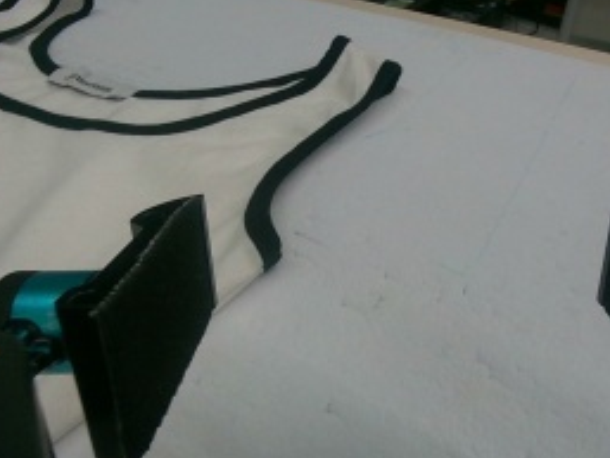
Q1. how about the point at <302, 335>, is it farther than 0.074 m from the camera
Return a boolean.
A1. True

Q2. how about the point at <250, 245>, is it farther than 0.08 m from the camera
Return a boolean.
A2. True

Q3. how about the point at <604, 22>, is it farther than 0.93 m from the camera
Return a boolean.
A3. True

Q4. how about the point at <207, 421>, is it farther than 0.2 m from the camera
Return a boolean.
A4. False

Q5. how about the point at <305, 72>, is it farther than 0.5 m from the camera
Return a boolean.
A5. False

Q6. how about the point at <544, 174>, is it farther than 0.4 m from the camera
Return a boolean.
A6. False

